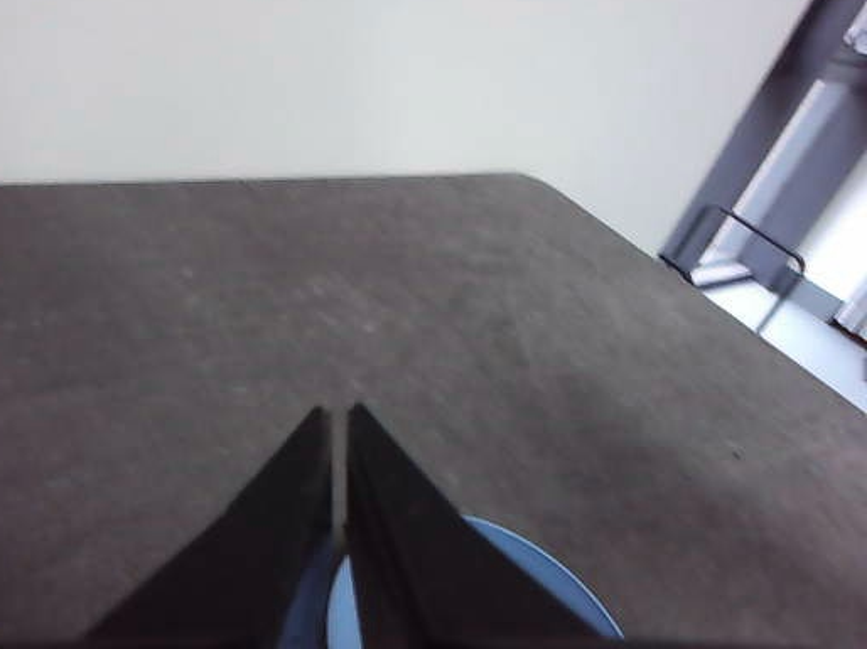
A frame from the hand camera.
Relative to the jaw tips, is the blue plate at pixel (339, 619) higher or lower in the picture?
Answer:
lower
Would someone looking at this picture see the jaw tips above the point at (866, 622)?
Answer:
yes
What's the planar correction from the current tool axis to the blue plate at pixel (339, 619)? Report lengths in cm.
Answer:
left by 0.1 cm and down by 27.9 cm
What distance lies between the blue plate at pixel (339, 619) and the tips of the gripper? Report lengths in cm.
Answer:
roughly 36.0 cm
